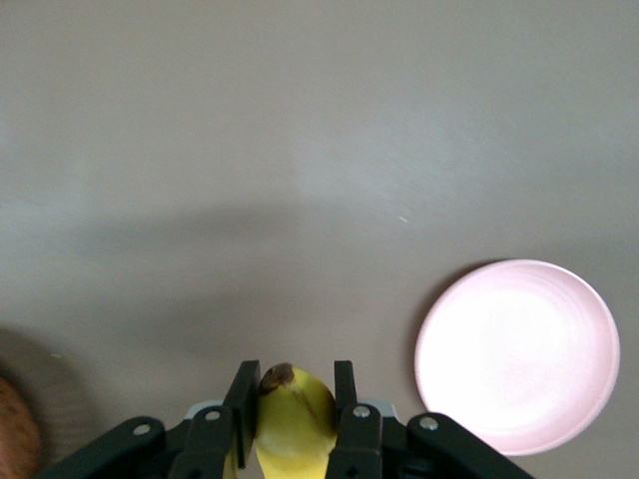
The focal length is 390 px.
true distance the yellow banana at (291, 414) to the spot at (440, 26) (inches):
14
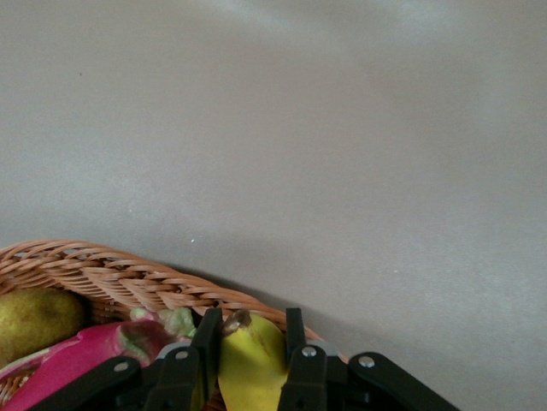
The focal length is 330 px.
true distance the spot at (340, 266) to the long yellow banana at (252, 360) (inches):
4
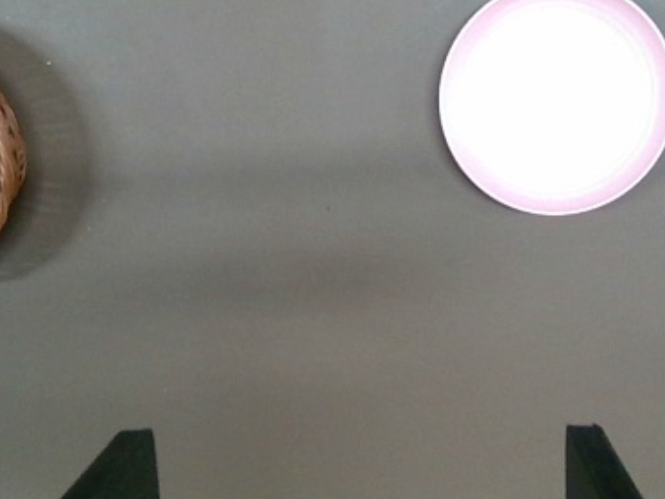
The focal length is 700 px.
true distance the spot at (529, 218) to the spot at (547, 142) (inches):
3
